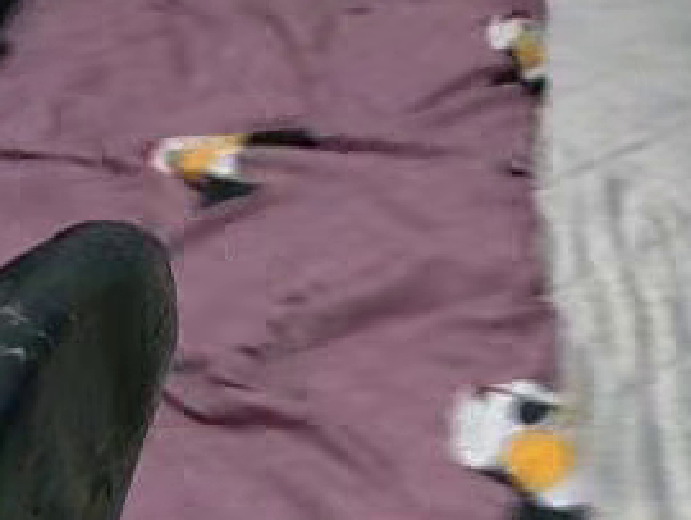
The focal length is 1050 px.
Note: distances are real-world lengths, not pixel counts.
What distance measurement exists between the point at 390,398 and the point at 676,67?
536mm

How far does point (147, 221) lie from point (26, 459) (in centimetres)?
62.1

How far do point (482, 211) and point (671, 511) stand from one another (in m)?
0.237

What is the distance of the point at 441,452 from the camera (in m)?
0.537

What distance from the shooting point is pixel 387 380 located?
0.571 m

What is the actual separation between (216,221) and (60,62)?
0.248 meters

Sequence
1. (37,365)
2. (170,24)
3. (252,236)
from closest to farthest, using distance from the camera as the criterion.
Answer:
(37,365) → (252,236) → (170,24)

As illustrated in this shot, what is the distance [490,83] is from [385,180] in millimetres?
180

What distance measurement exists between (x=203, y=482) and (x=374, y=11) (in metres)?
0.521

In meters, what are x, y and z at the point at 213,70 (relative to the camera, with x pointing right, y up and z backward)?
(-0.105, 0.151, -0.842)

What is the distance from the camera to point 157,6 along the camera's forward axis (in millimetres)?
918

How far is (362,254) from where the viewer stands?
64.9 cm

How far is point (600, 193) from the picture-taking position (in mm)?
772

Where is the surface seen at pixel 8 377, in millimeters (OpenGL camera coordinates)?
(-22, -8, -70)

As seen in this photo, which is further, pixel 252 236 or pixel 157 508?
pixel 252 236

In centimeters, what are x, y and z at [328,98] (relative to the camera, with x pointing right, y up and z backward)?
(-1.2, 12.5, -81.1)

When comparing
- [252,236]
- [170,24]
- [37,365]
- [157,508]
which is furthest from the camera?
[170,24]

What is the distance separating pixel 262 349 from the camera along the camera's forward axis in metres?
0.576

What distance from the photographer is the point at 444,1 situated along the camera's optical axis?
0.932 meters

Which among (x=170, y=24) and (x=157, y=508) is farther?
(x=170, y=24)

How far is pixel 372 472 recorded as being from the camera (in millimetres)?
523

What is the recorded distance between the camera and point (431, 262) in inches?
25.26
